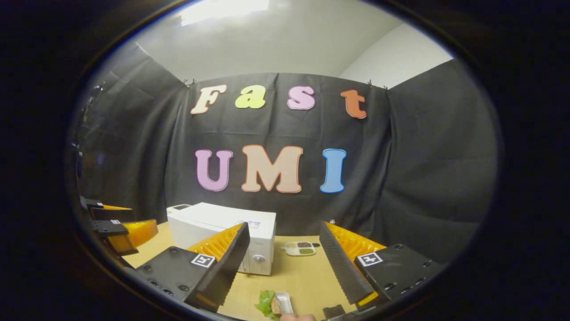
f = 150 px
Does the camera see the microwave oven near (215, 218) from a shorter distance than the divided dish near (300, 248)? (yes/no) Yes
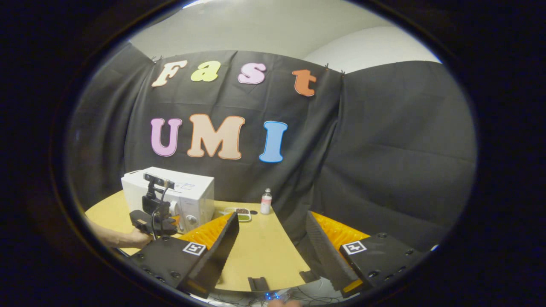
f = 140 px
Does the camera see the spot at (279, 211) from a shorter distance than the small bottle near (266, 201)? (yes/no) No
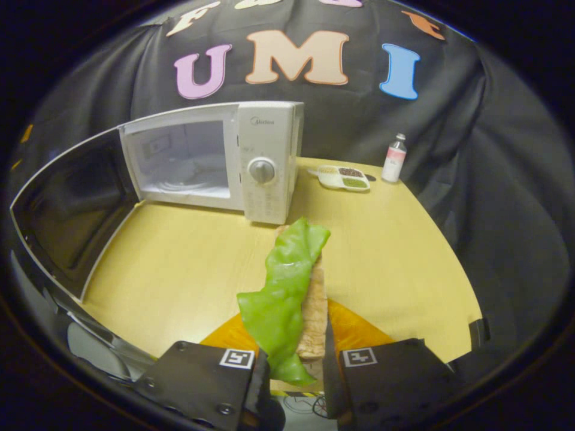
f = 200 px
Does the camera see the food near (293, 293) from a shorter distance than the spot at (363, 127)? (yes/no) Yes
